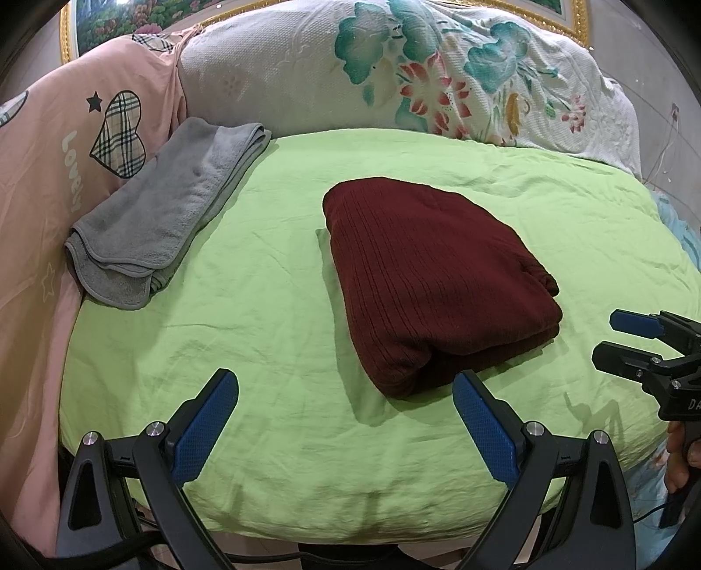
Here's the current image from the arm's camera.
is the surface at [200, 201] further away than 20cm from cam yes
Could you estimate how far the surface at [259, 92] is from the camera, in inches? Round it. 21in
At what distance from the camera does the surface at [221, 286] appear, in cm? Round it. 33cm
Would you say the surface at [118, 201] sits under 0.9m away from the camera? yes
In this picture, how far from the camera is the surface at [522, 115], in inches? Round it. 20in
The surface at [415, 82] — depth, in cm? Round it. 49cm
